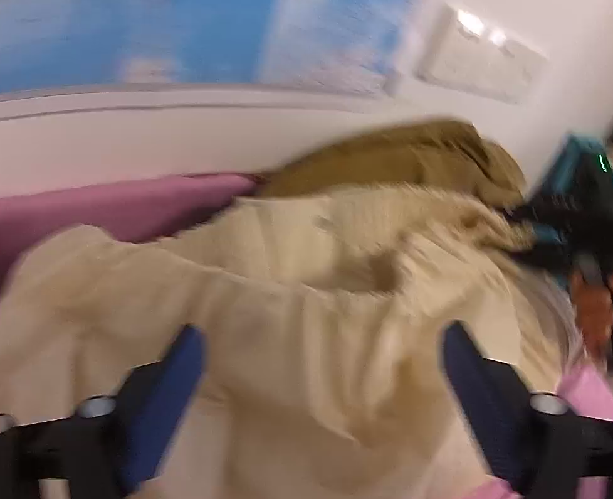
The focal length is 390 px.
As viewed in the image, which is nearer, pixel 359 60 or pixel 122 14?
pixel 122 14

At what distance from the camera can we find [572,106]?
61.6cm

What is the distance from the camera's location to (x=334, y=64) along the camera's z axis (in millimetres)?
324

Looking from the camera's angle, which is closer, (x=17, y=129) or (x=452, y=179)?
(x=17, y=129)

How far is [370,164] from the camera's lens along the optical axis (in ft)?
1.16

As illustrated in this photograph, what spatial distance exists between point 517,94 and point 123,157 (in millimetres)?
540

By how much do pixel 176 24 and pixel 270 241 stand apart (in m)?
0.17

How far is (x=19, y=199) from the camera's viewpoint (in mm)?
258

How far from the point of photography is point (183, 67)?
10.28 inches

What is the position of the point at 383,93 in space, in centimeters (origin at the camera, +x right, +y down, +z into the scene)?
(8.1, -16.5, 38.0)

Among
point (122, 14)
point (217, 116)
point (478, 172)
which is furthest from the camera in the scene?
point (478, 172)

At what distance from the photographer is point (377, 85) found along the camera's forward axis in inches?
14.43

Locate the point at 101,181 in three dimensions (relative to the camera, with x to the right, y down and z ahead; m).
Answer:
(-0.179, -0.057, 0.298)

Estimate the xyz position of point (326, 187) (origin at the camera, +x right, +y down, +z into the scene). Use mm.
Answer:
(18, -54, 338)

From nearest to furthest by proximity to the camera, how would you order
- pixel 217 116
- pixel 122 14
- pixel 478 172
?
1. pixel 122 14
2. pixel 217 116
3. pixel 478 172

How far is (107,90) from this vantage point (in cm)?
24.4

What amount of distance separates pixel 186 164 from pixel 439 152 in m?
0.27

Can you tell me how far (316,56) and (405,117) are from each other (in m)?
0.16

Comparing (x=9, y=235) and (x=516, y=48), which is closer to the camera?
(x=9, y=235)

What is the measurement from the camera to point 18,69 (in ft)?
0.64

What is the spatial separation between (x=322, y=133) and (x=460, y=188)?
0.582ft

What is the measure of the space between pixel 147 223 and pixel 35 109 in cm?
15.2

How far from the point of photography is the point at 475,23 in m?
0.35
